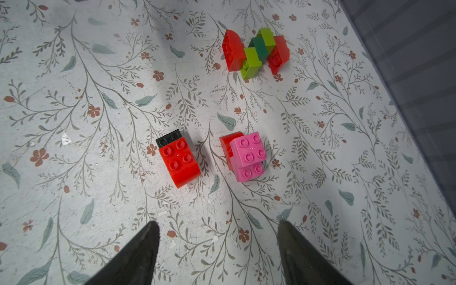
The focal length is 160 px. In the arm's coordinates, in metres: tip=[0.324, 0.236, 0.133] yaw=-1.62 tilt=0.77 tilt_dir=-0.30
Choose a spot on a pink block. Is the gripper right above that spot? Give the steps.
Pink block: pixel (249, 152)
Spot straight below the gripper: (199, 207)
Error right in the image: about 0.045 m
Error up in the image: about 0.059 m
Image right, in the arm's axes = (cos(yaw), sin(yaw)) = (cos(-1.62), sin(-1.62)) = (-0.049, -0.999)
Image up, in the arm's axes = (-sin(yaw), cos(yaw)) = (0.999, -0.049)
Move = error right * image right + error up * image up = 0.045 * (-0.049, -0.999) + 0.059 * (0.999, -0.049) = (0.057, -0.048) m
Goal = tip + move = (0.324, 0.236) + (0.057, -0.048) = (0.381, 0.188) m
Distance to move = sqrt(0.057^2 + (-0.048)^2) = 0.075 m
Lined up (within 0.02 m)? 0.075 >= 0.02, so no
